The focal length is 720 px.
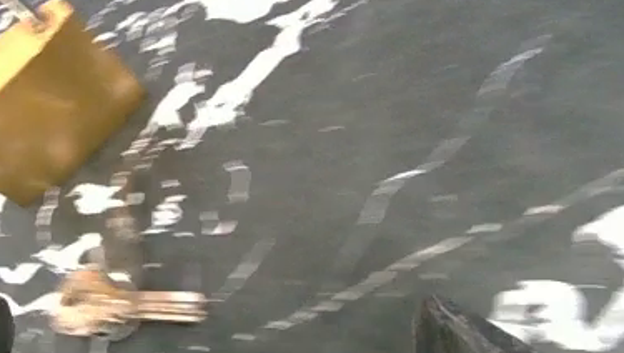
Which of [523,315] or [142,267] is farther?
[142,267]

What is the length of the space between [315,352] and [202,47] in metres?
0.10

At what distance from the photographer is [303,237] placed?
179 mm

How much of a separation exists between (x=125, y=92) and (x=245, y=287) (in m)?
0.06

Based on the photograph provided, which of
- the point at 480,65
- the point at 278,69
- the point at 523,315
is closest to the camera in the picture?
the point at 523,315

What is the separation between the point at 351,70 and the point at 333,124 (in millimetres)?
16

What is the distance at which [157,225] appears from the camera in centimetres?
19.4

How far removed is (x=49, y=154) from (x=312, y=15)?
0.08m

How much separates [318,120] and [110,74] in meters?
0.06

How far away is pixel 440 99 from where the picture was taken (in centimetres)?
18.2

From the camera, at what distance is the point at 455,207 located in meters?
0.17

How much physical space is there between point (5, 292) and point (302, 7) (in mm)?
119

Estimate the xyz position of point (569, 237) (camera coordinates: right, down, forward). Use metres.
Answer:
(0.055, 0.013, 0.159)

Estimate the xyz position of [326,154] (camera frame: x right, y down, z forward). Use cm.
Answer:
(0.3, -0.5, 18.6)

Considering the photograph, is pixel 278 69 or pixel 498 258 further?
pixel 278 69

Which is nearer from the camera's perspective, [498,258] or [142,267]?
[498,258]

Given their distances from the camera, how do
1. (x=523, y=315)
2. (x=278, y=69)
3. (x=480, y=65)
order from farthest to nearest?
(x=278, y=69) → (x=480, y=65) → (x=523, y=315)

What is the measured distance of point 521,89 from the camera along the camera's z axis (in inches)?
6.95

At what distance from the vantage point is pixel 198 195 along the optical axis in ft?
0.64

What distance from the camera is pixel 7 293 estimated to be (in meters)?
0.20

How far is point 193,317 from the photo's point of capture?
0.18 meters

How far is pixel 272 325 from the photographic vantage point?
172 millimetres

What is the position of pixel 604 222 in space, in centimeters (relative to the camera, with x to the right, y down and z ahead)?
(6.1, 1.0, 15.8)
